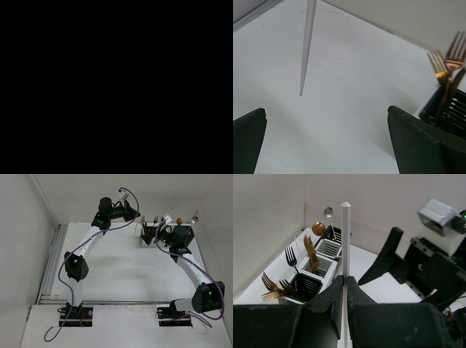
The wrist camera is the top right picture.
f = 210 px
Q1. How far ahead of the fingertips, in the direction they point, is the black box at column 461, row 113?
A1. About 3.8 in.

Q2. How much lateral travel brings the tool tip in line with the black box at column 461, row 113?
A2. Right 8.3 in.

